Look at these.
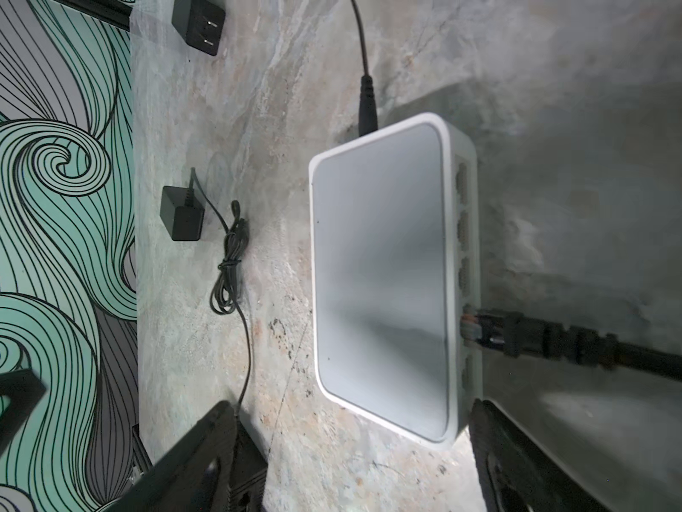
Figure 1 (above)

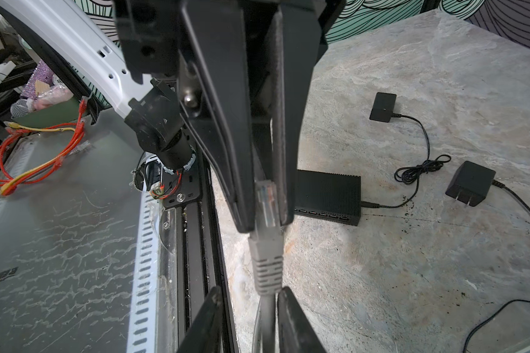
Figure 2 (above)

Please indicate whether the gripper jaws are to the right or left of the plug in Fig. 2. left
